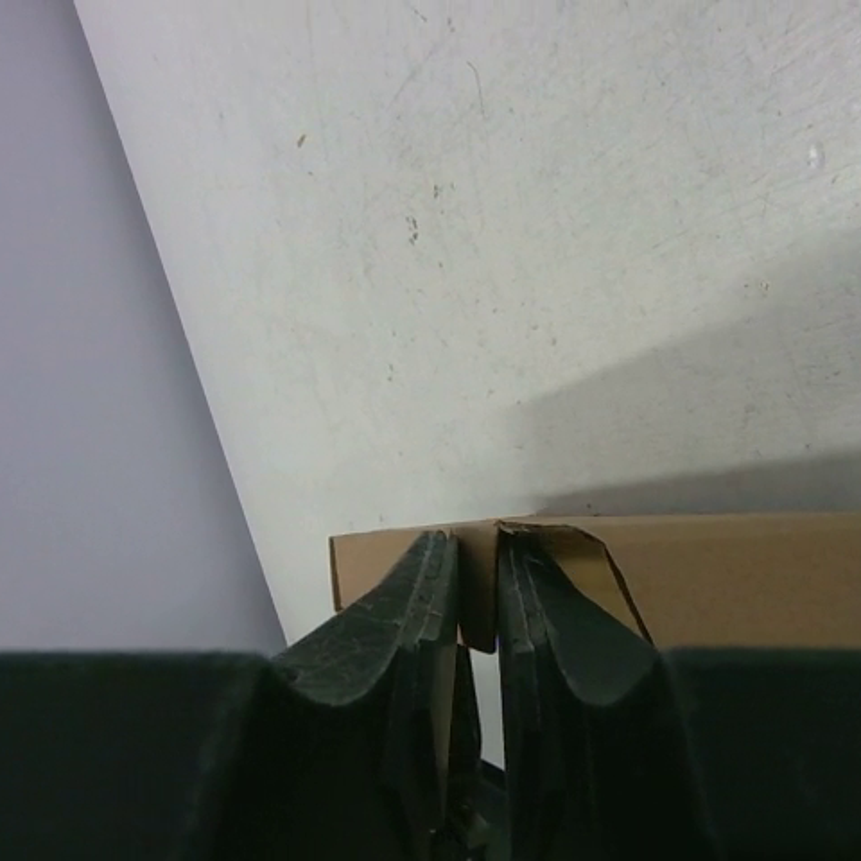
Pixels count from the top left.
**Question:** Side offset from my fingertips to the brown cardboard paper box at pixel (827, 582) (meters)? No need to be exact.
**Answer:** right: 0.07

